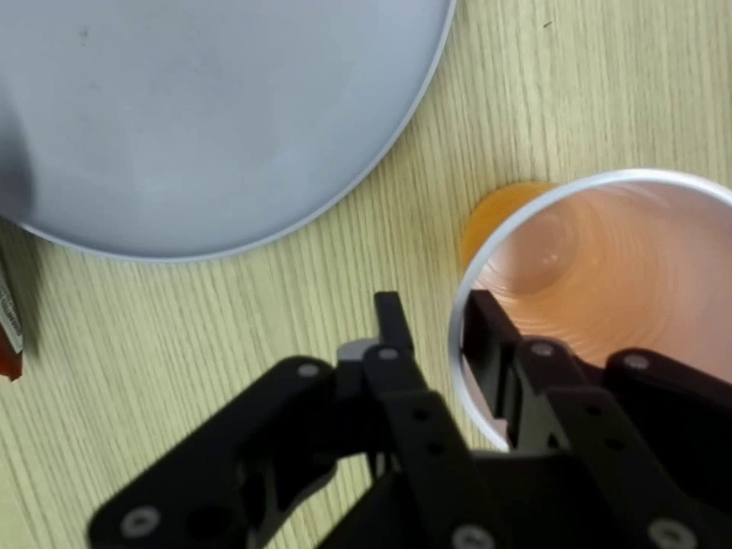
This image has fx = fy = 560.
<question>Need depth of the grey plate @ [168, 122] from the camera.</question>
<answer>25.2 cm</answer>
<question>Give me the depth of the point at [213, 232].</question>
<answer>26.4 cm</answer>
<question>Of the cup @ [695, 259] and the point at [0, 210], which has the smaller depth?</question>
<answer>the cup @ [695, 259]</answer>
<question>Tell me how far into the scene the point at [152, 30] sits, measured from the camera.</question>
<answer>24.3 cm</answer>
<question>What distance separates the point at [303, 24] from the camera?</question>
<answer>24.3 cm</answer>
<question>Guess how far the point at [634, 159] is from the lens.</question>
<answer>26.5 cm</answer>
